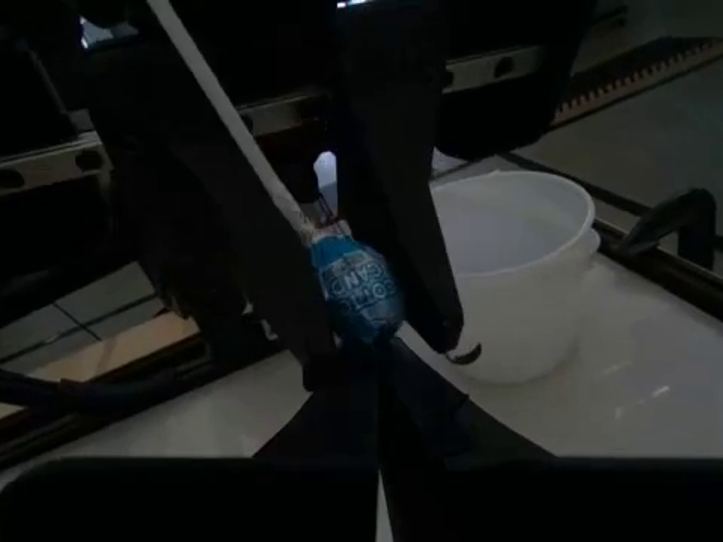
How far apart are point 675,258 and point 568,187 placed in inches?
5.06

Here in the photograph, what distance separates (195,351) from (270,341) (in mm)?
96

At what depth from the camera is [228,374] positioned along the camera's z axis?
490mm

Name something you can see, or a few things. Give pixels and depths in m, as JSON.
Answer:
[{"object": "white bucket", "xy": [515, 271], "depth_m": 0.309}]

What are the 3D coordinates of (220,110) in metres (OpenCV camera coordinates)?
(-0.031, -0.035, 0.106)

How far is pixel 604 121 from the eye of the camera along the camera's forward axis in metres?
2.76

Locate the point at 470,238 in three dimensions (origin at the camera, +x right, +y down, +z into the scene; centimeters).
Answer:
(9.5, -2.8, 43.7)

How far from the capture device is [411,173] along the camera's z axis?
0.374 feet

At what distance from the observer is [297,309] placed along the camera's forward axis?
0.09 meters

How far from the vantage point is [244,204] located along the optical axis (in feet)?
0.33

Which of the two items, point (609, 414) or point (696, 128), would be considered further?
point (696, 128)

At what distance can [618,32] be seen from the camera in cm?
391.6

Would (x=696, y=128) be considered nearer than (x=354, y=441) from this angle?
No

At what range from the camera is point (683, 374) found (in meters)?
0.35

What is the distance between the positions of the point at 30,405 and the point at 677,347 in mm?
540

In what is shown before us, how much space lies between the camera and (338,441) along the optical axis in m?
0.06

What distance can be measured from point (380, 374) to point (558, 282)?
0.27 meters

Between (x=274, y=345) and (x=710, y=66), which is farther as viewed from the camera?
(x=710, y=66)
